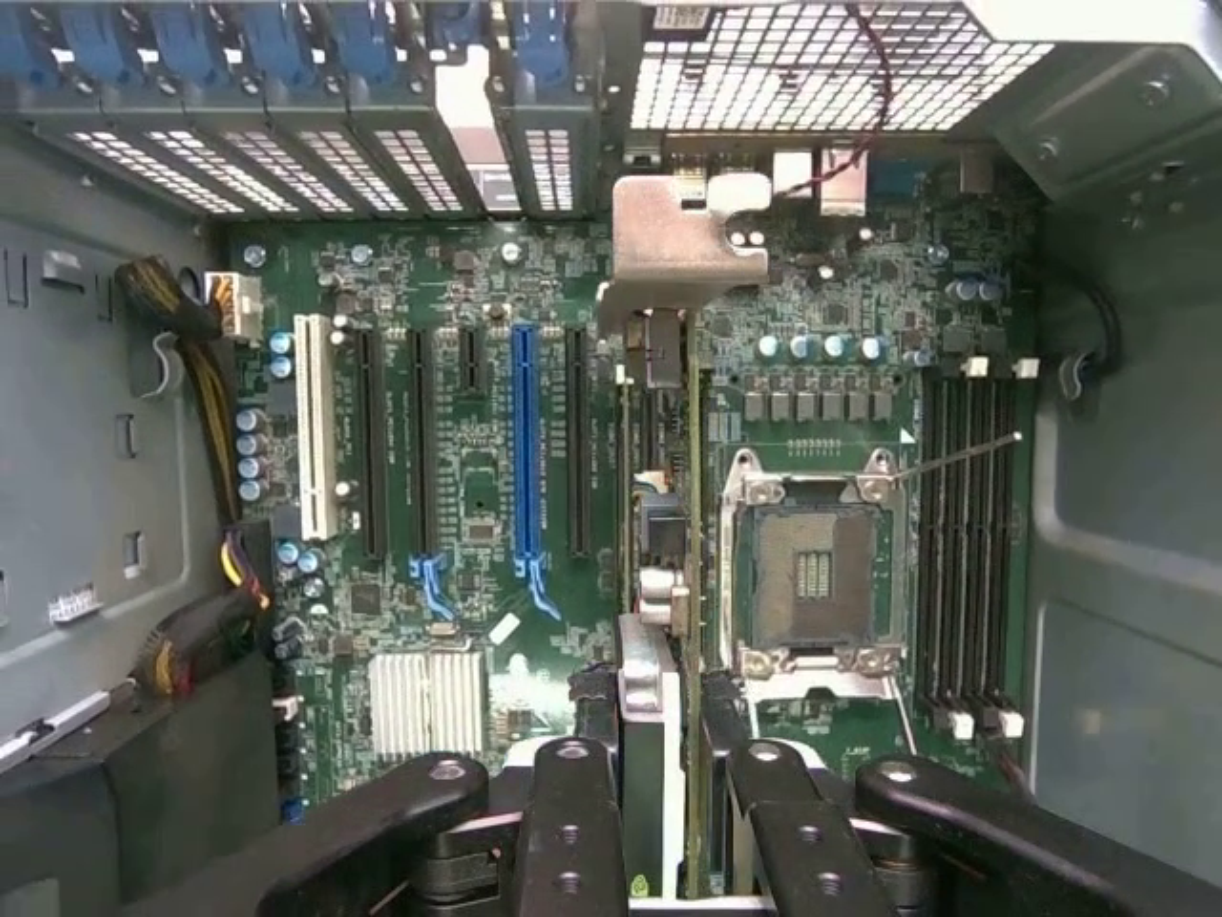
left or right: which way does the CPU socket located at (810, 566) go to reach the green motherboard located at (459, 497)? left
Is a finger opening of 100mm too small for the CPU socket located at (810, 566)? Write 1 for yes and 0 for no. 0
